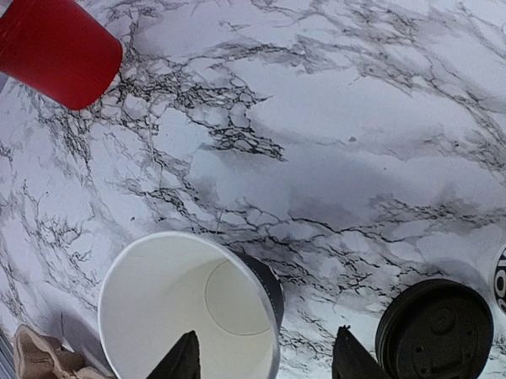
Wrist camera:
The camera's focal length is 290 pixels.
Lining my fingers up with the red cup takes a sideways move of 19.6 cm left.
Lining my fingers up with the black lid at 433,341 takes a sideways move of 11.0 cm right.
To be level with the red cup, the gripper must still advance 18.5 cm.
From the viewpoint of this photo, the black lid at 433,341 is 15.2 cm away.
